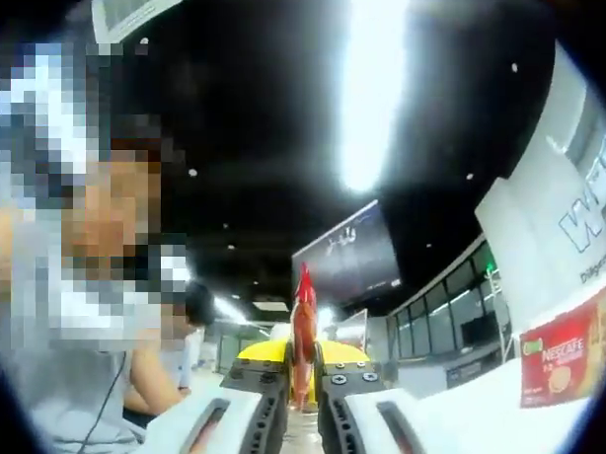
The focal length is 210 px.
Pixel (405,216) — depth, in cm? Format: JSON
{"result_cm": 252.7}

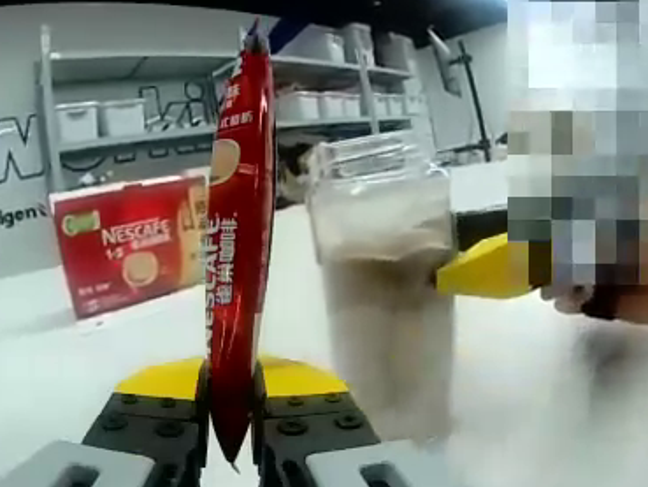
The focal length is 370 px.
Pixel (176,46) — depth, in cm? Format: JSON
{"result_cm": 264.0}

